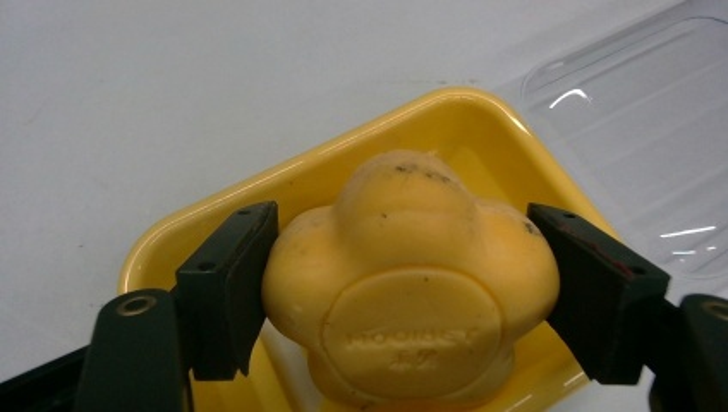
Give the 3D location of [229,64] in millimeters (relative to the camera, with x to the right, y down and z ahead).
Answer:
(-63, -66, 173)

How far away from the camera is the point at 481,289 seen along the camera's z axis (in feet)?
0.206

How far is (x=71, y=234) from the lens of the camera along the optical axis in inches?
5.64

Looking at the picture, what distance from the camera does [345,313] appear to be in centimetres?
6.3

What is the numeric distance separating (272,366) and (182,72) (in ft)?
0.447

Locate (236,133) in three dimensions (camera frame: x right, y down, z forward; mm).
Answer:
(-55, -31, 159)

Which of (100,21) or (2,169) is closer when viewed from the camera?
(2,169)

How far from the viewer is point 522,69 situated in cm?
16.9

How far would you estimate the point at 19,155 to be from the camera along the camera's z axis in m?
0.157

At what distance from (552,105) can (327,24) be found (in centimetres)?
11.1

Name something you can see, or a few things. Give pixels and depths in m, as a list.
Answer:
- yellow flower-shaped toy [409,290]: 0.062 m
- yellow tray [447,117]: 0.124 m

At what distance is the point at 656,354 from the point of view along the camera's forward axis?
0.065m

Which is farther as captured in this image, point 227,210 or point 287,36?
point 287,36

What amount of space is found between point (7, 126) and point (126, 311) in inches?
6.33

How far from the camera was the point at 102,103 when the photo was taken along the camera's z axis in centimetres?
16.6

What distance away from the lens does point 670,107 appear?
160 mm

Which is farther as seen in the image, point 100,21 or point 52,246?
point 100,21

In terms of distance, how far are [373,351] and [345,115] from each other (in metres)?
0.116
